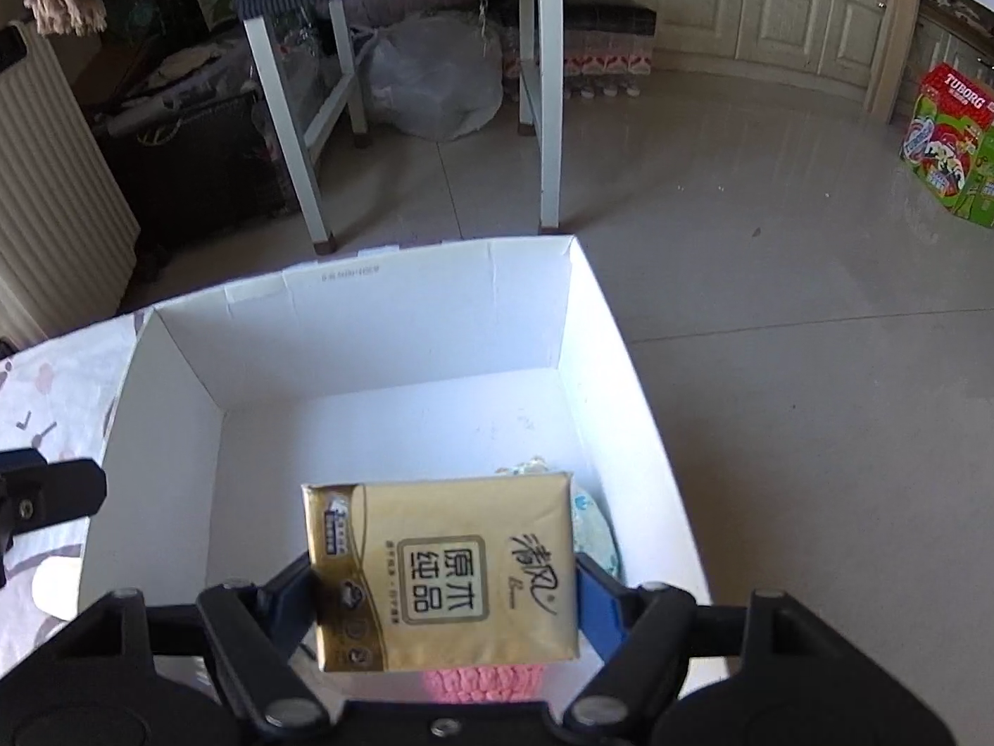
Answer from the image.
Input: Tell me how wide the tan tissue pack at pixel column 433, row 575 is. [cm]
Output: 6.1 centimetres
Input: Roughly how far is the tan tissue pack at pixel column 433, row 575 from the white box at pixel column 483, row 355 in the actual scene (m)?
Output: 0.253 metres
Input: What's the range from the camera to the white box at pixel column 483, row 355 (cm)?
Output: 35.5 centimetres
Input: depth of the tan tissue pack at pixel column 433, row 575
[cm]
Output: 11.8 centimetres
